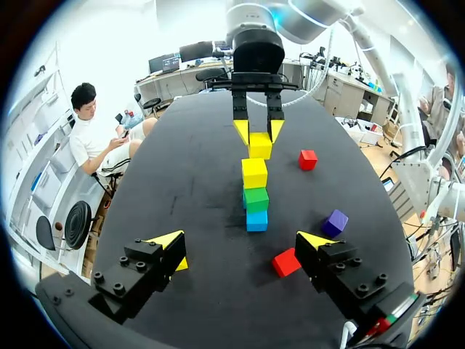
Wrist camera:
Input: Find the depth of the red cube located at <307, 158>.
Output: ~290 mm
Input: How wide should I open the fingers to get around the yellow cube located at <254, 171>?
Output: ~31 mm
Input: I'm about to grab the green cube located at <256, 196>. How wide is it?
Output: ~31 mm
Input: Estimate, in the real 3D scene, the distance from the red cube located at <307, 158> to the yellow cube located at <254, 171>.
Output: ~157 mm
